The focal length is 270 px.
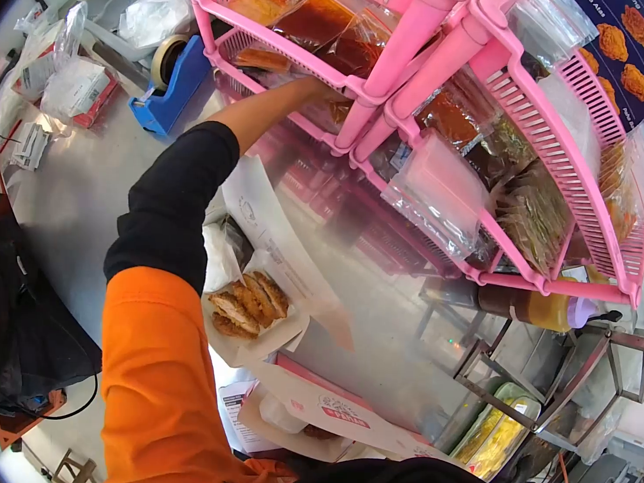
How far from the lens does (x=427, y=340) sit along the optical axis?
1428 mm

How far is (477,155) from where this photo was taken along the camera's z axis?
27.4 cm

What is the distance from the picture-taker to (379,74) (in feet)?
0.602

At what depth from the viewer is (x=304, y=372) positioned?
0.357 m

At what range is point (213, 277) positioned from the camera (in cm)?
32.7

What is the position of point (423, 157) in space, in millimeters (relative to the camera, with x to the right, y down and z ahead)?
(87, -74, 213)

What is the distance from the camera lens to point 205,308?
36.7 centimetres

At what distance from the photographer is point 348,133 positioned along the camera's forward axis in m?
0.306

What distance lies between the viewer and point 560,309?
0.814 feet

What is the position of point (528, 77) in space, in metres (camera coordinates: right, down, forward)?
(0.115, -0.096, 0.097)

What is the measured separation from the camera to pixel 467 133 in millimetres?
263

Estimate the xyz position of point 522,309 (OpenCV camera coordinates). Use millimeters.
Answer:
(308, 105, 318)
